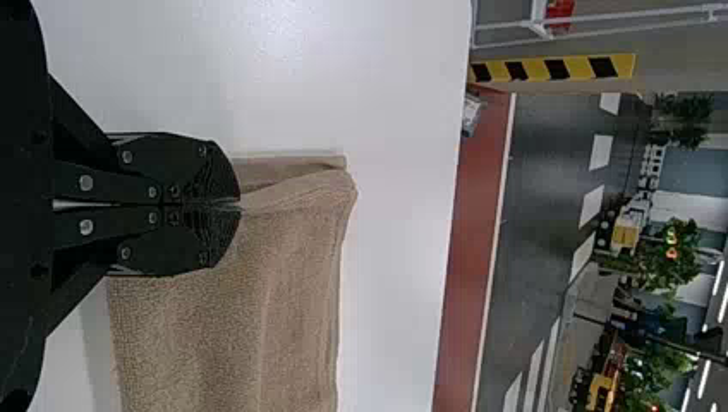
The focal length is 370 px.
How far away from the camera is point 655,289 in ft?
23.905

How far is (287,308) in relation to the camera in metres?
0.264

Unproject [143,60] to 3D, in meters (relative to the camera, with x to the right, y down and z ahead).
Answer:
(-0.106, -0.069, 0.177)

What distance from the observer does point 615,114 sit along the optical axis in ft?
22.400

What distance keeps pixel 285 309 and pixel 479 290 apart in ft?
9.624

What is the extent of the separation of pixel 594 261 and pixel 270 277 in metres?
8.807

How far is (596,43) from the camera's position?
63.43 inches

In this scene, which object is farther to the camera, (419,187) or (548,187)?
(548,187)

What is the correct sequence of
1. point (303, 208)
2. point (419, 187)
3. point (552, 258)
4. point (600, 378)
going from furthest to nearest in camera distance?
point (600, 378) → point (552, 258) → point (419, 187) → point (303, 208)

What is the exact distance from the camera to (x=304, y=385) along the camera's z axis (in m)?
0.289

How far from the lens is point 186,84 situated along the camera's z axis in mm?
195

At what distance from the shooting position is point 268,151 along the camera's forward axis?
243 mm

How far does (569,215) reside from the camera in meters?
5.154

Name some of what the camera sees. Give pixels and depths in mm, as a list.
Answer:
- towel (284, 284): 256 mm

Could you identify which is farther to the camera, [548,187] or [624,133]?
[624,133]

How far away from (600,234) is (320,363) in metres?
8.949

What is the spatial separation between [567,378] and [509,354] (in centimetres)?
442.1

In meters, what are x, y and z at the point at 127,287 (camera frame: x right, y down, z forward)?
(-0.116, 0.041, 0.181)
